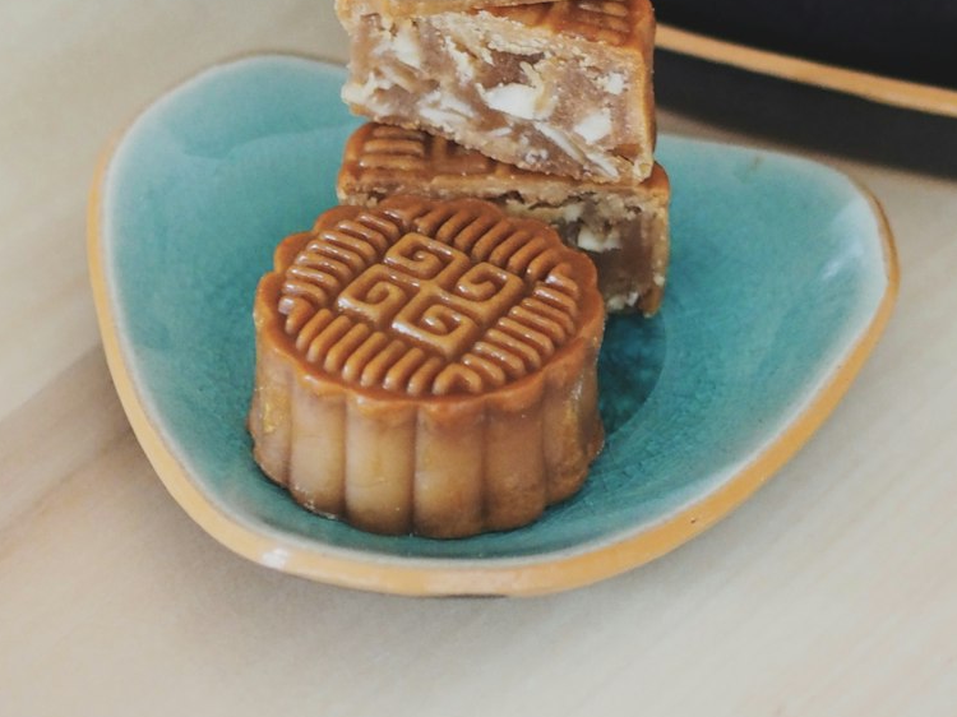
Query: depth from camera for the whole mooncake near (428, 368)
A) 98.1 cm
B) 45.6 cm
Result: B
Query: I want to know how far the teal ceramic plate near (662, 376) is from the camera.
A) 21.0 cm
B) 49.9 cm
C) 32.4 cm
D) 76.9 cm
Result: B
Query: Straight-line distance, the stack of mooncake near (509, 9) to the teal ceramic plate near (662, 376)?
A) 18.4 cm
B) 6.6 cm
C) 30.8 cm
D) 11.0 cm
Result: B
